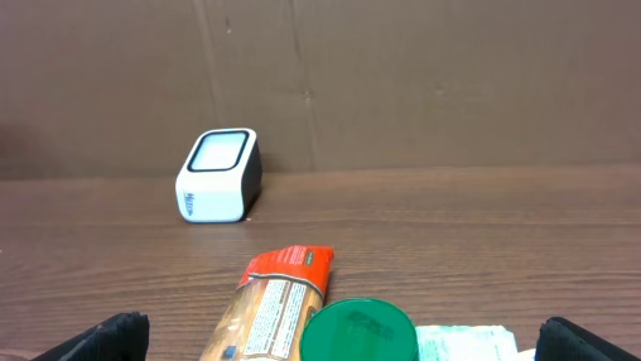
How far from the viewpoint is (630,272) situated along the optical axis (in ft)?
1.15

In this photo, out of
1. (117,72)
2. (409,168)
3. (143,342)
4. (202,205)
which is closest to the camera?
(143,342)

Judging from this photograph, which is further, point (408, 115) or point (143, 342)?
point (408, 115)

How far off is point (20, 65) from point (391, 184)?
63.5 cm

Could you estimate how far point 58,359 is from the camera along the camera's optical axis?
0.07 m

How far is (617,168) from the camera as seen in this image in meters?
0.53

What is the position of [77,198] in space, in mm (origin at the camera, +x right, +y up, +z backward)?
(-386, -29, -670)

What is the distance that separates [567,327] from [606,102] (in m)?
0.56

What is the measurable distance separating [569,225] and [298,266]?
0.30 metres

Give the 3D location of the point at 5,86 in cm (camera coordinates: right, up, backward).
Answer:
(-53.4, 16.0, -72.3)

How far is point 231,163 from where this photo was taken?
0.53 m

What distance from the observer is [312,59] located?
583 millimetres

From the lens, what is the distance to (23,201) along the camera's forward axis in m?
0.69

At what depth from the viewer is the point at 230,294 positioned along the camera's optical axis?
400 millimetres

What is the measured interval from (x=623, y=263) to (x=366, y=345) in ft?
0.98

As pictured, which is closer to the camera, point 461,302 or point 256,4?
point 461,302

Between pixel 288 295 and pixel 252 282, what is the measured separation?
0.130 feet

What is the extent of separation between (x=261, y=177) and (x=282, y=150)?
5.3 cm

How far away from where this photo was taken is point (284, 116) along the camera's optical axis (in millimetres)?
629

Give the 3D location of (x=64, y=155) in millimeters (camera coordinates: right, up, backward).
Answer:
(-457, 44, -756)

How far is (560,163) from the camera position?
22.17 inches

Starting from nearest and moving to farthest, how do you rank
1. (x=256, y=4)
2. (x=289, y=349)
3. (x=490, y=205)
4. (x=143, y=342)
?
(x=143, y=342) → (x=289, y=349) → (x=490, y=205) → (x=256, y=4)

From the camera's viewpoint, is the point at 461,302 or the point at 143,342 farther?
the point at 461,302
